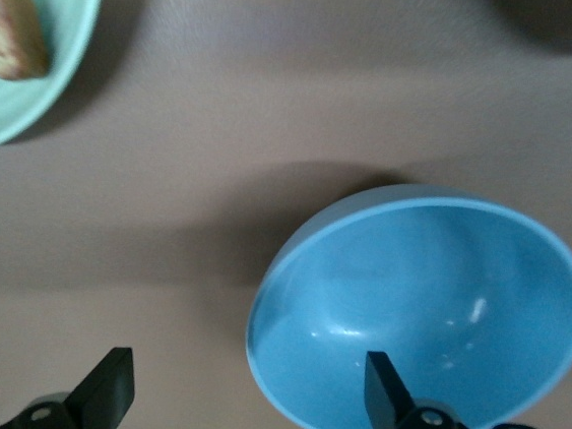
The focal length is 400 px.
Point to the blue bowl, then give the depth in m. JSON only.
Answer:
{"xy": [424, 321], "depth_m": 0.213}

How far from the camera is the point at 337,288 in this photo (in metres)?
0.208

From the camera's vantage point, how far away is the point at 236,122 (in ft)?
0.579

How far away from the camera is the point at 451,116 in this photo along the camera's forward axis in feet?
0.576

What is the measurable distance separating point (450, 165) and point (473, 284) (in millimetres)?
63

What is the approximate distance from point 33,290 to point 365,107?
20.6 cm

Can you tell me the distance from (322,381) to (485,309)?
0.090m

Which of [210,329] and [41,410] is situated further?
[210,329]

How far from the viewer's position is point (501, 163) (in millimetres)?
185

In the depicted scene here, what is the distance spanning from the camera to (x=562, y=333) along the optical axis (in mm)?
166

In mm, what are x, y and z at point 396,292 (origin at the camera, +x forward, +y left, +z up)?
(210, -59, -41)

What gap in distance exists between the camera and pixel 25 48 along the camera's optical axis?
14.1 centimetres

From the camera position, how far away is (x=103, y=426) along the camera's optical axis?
122 mm

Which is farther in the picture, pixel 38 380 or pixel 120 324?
pixel 38 380

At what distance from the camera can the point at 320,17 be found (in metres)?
0.158

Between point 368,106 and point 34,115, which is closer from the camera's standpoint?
point 34,115

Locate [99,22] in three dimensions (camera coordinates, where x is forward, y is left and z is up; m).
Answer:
(0.158, 0.076, 0.078)

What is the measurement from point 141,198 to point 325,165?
3.61 inches
